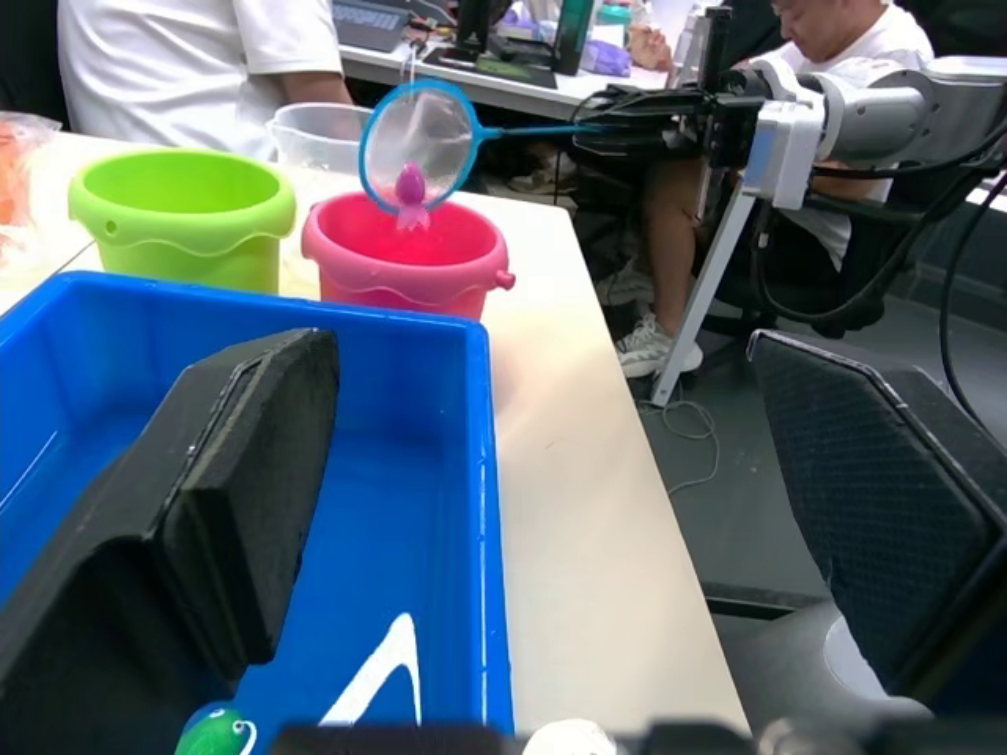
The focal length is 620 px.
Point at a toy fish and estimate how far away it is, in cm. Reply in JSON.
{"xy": [411, 187], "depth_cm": 36.4}
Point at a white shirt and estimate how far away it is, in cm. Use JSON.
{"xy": [159, 71], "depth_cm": 82.3}
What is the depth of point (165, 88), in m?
0.83
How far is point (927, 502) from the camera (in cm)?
6.1
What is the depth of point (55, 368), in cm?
26.4
